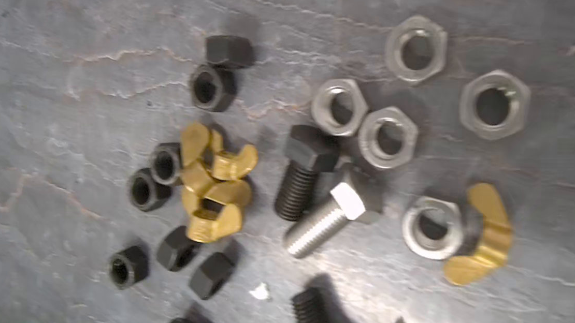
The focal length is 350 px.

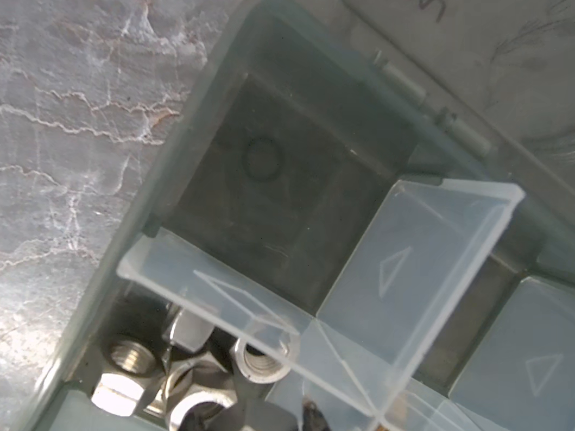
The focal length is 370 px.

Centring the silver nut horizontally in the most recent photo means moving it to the right.
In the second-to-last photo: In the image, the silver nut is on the right.
